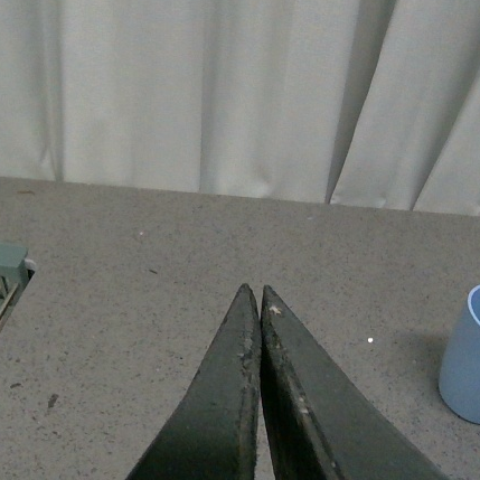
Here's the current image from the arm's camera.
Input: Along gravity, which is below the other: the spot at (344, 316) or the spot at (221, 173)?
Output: The spot at (344, 316).
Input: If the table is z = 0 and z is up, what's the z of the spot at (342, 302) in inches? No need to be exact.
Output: 0 inches.
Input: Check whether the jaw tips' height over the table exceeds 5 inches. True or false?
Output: True.
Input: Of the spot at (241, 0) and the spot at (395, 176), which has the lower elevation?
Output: The spot at (395, 176).
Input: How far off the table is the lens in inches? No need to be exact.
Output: 14 inches.
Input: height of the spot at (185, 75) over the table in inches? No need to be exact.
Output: 7 inches.
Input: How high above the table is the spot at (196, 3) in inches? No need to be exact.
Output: 10 inches.
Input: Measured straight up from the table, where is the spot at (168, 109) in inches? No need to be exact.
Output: 5 inches.
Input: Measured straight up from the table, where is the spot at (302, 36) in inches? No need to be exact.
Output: 9 inches.
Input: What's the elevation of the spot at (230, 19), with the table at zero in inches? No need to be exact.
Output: 10 inches.
